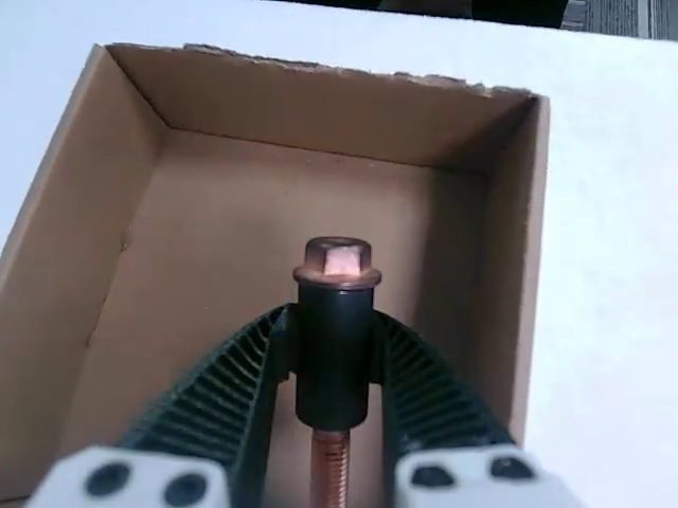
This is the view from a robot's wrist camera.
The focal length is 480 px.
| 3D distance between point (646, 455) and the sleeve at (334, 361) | 12.1 centimetres. |
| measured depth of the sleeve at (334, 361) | 12.2 centimetres. |
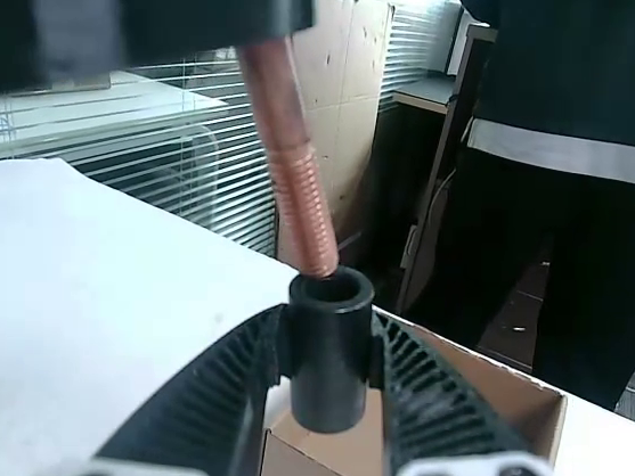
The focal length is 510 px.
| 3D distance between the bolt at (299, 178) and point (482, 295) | 88.5 centimetres. |
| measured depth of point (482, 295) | 92.2 centimetres. |
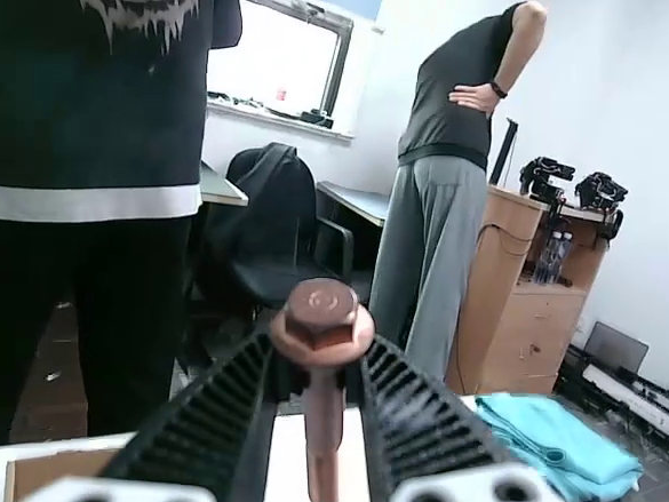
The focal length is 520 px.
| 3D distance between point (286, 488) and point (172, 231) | 50.7 centimetres. |
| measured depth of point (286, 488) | 50.5 centimetres. |
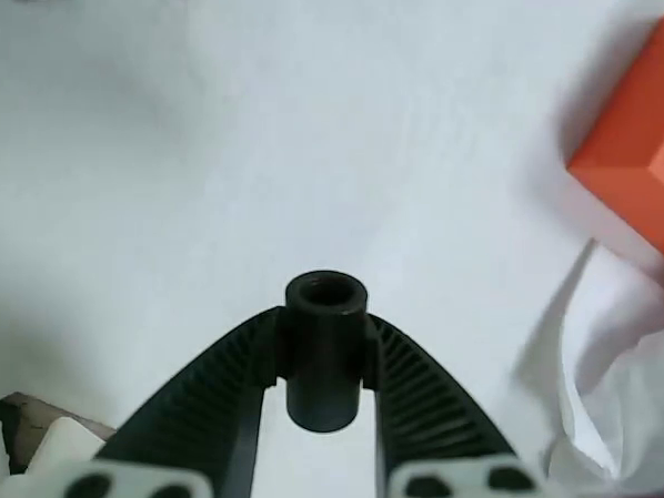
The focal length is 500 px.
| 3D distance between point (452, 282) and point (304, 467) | 11.5 centimetres. |
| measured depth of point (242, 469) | 8.9 centimetres. |
